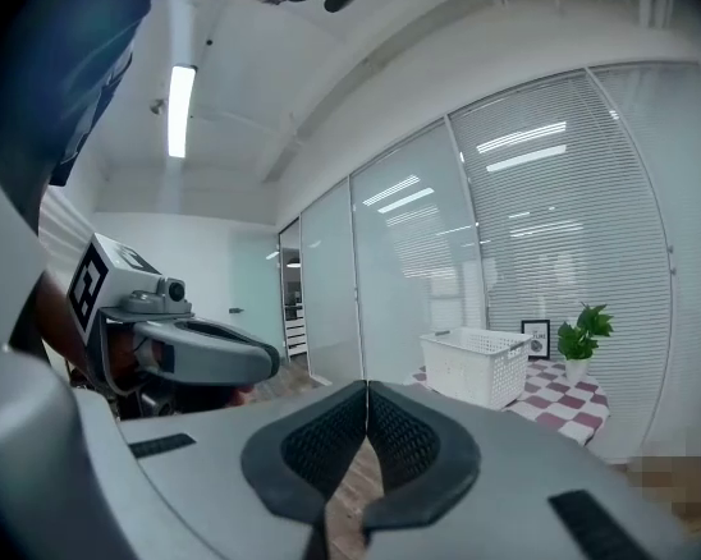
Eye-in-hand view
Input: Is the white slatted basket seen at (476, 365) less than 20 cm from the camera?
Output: No.
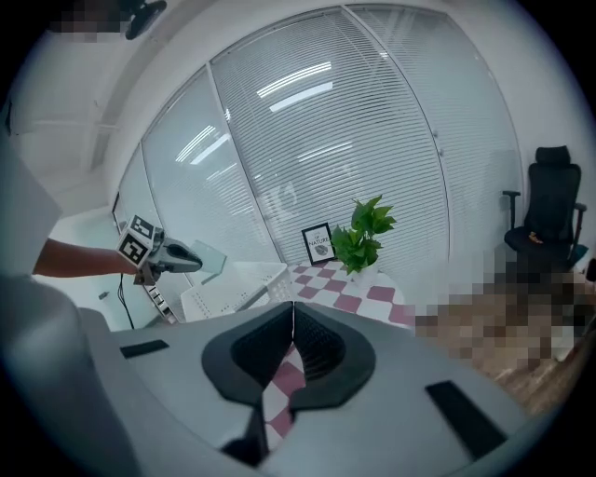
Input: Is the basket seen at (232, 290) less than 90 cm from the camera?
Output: Yes.
